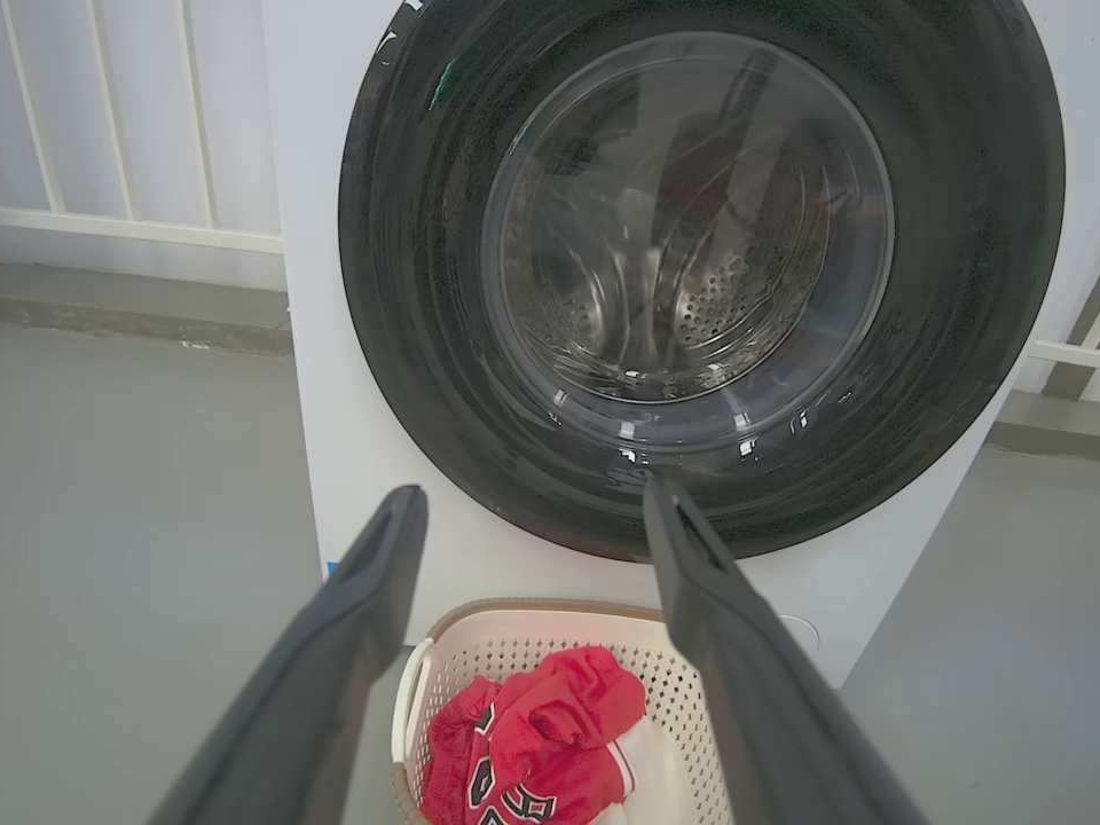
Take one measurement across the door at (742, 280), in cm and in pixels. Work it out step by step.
Physical size ≈ 46.4 cm
Edges: (344, 280), (1047, 280)
Size in the image = 1047 - 344 = 703 px
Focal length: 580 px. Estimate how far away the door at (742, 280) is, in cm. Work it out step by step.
Distance from the camera = focal length · physical size / size in the image = 580 · 46.4 / 703 = 38.3 cm
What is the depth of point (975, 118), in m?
0.32
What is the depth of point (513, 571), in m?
0.57
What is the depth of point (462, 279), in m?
0.43
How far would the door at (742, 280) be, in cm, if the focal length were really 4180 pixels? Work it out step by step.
Distance from the camera = focal length · physical size / size in the image = 4180 · 46.4 / 703 = 275.9 cm
